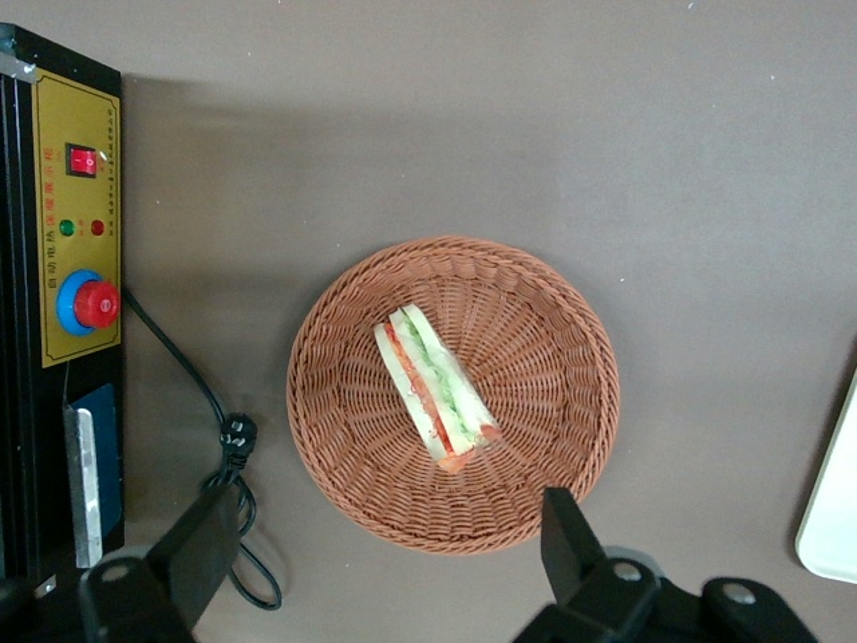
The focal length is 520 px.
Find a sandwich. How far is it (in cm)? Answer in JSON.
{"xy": [431, 386], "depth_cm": 41.7}
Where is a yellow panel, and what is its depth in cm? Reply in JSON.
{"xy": [60, 201], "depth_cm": 41.8}
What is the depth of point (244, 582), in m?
0.575
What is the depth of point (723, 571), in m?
0.528
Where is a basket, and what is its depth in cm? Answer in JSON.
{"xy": [563, 336], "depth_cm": 47.0}
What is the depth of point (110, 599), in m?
0.096
